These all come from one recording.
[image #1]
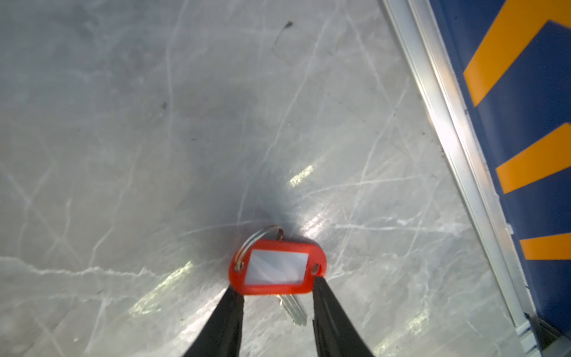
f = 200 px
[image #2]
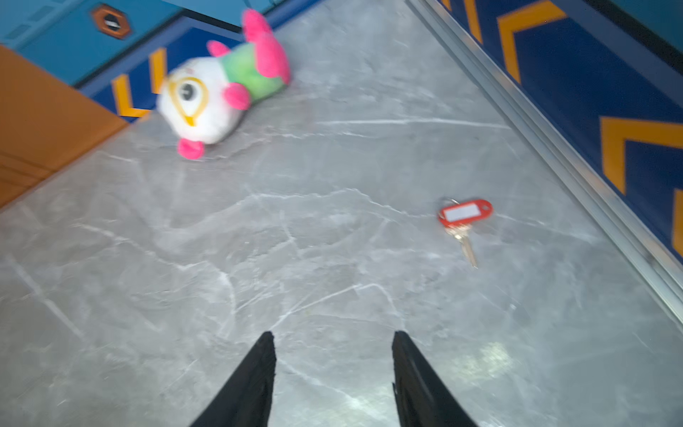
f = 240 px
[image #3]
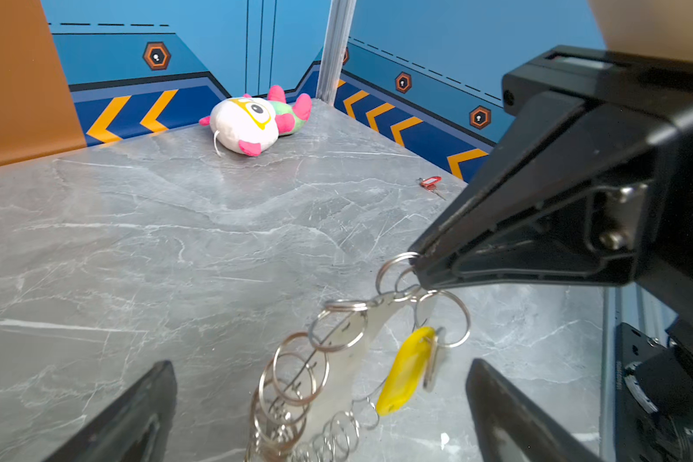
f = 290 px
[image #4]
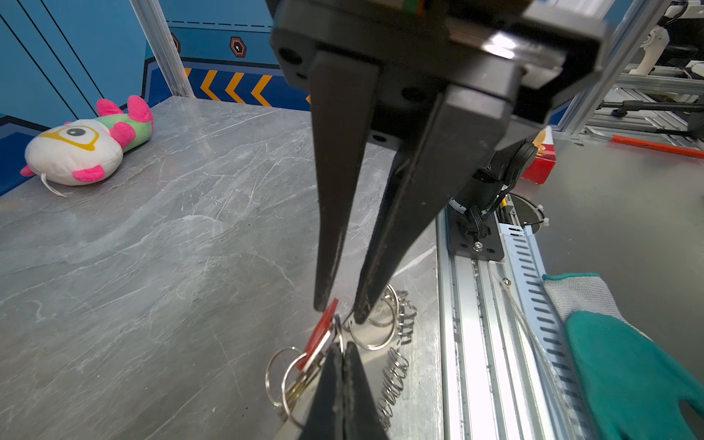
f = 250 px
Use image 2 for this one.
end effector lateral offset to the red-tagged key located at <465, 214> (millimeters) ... 137 right
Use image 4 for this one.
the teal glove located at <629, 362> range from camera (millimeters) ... 234
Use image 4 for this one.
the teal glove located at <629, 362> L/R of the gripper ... right
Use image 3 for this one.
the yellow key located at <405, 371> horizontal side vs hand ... right
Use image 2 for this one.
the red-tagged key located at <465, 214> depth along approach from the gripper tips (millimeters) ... 150
